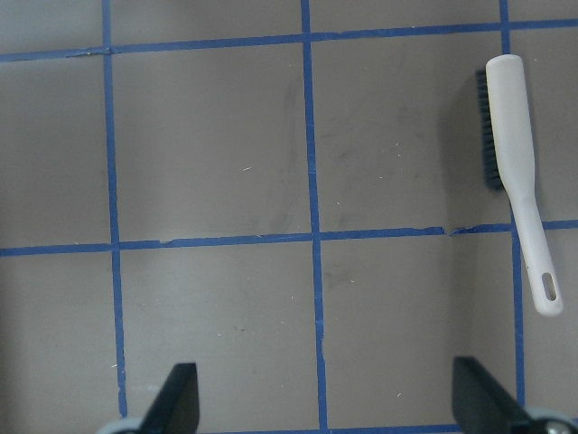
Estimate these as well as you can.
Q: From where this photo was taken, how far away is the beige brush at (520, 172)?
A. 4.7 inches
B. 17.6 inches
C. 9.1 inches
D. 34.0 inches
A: B.
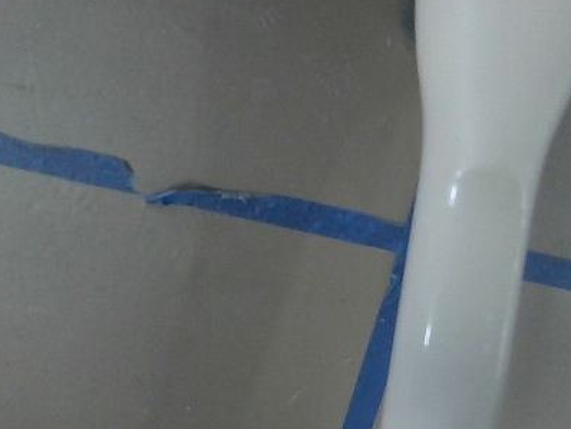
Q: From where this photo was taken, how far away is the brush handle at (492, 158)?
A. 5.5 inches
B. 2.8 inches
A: A.
